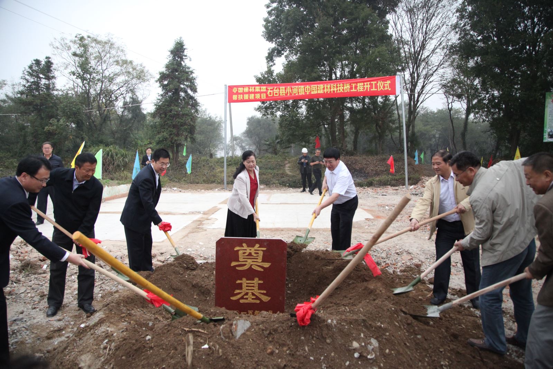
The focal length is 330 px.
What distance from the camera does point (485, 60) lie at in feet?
49.0

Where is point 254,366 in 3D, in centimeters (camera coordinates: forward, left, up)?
(203, 13, -111)

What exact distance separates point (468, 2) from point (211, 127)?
3183 centimetres

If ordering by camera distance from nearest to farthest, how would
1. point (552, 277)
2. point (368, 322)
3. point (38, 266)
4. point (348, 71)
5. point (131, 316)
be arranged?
point (552, 277) < point (368, 322) < point (131, 316) < point (38, 266) < point (348, 71)

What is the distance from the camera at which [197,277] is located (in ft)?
13.0

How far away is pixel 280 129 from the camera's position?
65.6ft

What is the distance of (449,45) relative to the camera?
1989cm

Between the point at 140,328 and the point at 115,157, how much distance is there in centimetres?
1649

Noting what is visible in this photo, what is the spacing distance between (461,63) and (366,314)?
19.5 meters

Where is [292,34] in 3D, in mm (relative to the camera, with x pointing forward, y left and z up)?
(19594, -948, 8872)

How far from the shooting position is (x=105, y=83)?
23344 millimetres

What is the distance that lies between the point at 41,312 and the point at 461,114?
4596cm

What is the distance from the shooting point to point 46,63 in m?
20.9

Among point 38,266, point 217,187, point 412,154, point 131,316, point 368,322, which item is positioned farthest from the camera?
point 412,154

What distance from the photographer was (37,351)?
262 centimetres

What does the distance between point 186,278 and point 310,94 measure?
10080 mm

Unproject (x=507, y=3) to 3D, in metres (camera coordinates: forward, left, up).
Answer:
(14.29, -9.94, 7.79)

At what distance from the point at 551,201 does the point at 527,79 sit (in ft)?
52.1

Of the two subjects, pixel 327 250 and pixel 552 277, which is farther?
pixel 327 250

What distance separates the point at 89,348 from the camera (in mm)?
2402

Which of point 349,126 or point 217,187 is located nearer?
point 217,187

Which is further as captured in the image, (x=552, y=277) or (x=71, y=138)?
(x=71, y=138)

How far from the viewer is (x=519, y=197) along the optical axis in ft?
7.90
